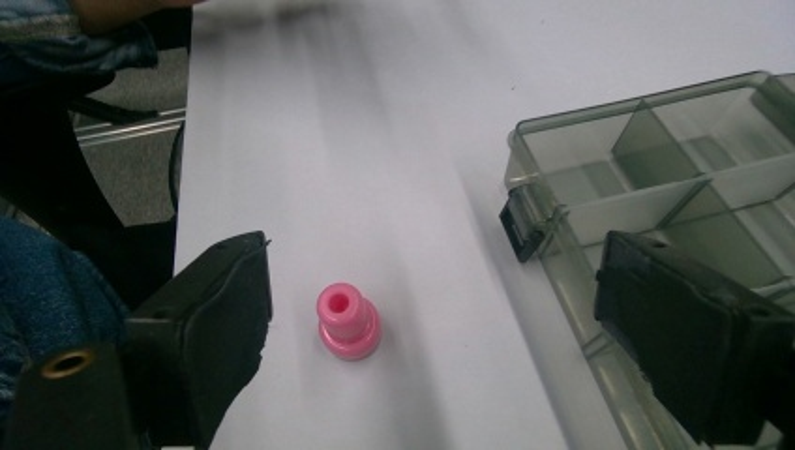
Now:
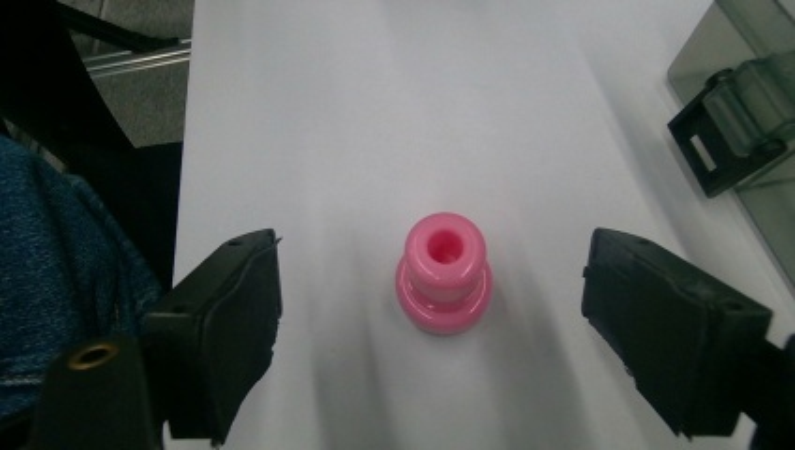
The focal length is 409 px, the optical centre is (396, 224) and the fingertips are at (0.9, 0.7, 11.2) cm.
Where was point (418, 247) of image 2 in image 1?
[324, 304]
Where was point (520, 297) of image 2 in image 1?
[403, 332]
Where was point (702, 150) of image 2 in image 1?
[517, 233]
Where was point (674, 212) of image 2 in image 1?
[504, 274]
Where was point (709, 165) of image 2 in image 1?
[520, 242]
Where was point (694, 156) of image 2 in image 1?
[513, 236]
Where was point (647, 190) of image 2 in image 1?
[489, 259]
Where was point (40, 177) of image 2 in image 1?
[63, 259]
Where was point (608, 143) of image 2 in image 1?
[466, 227]
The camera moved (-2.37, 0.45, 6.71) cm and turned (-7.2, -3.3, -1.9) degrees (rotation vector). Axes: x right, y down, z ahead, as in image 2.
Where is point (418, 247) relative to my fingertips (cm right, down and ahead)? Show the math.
Match in image 1: (324, 304)
Lens distortion: small
Without the rotation = (324, 304) rotated by (7.2, 3.3, 1.9) degrees = (347, 249)
Shift in x = 347 − 418 = -71 px
Pixels from centre = 347 − 396 = -49 px
Depth = (focal length × move right − pixels from centre × move ahead) ÷ shift = (409 × (-2.37) − (-49) × 6.71) ÷ (-71) = (-969.33 − (-328.79)) ÷ (-71) = -640.54 ÷ (-71) = 9.0 cm
Right of the camera = (x − centre x) × depth ÷ focal length = (418 − 396) × 9.0 ÷ 409 = 0.5 cm
Down from the camera = (y − centre y) × depth ÷ focal length = (247 − 224) × 9.0 ÷ 409 = 0.5 cm
From the fingertips = (right, down, depth) − fingertips = (0.5, 0.5, 9.0) − (0.9, 0.7, 11.2) = (-0.4, -0.2, -2.2) cm
Between the fingers? yes
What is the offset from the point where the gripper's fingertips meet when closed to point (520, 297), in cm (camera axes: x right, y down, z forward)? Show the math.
Match in image 1: (403, 332)
Lens distortion: small
Without the rotation = (403, 332) rotated by (7.2, 3.3, 1.9) degrees = (424, 279)
Shift in x = 424 − 520 = -96 px
Pixels from centre = 424 − 396 = 28 px
Depth = (focal length × move right − pixels from centre × move ahead) ÷ shift = (409 × (-2.37) − 28 × 6.71) ÷ (-96) = (-969.33 − 187.88) ÷ (-96) = -1157.21 ÷ (-96) = 12.1 cm
Right of the camera = (x − centre x) × depth ÷ focal length = (520 − 396) × 12.1 ÷ 409 = 3.7 cm
Down from the camera = (y − centre y) × depth ÷ focal length = (297 − 224) × 12.1 ÷ 409 = 2.2 cm
From the fingertips = (right, down, depth) − fingertips = (3.7, 2.2, 12.1) − (0.9, 0.7, 11.2) = (2.8, 1.5, 0.9) cm
Between the fingers? maybe
